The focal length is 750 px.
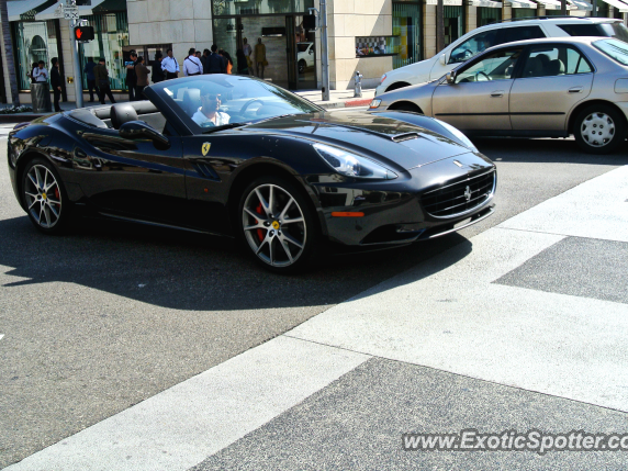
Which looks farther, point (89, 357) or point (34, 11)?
point (34, 11)

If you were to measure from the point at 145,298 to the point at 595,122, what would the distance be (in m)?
6.82

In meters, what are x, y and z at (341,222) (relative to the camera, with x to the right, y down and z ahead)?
(0.18, -0.08, 4.73)

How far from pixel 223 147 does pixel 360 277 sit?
4.37ft

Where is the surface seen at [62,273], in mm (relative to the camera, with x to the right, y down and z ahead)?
(-1841, 281, 5455)

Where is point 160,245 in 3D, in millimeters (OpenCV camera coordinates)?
(-1272, 82, 6195)

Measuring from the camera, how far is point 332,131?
5.37 metres

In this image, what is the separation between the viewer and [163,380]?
356 cm

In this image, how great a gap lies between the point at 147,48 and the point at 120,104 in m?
23.3

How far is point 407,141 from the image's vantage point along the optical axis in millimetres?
5326

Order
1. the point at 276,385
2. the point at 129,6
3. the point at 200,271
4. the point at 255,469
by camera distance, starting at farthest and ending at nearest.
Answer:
the point at 129,6 > the point at 200,271 > the point at 276,385 > the point at 255,469

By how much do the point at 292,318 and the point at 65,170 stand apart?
2968mm

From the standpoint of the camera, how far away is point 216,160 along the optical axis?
5.26 m

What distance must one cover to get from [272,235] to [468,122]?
5.98 metres

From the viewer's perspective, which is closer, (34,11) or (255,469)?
(255,469)

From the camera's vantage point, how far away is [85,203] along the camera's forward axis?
20.4 feet

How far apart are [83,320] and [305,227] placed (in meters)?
1.48

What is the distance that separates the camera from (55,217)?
21.6 feet

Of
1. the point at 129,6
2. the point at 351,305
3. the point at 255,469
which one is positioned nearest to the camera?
the point at 255,469

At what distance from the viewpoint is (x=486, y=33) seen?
1408 cm

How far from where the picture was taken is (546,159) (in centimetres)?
937

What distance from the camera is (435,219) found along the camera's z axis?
4.83m
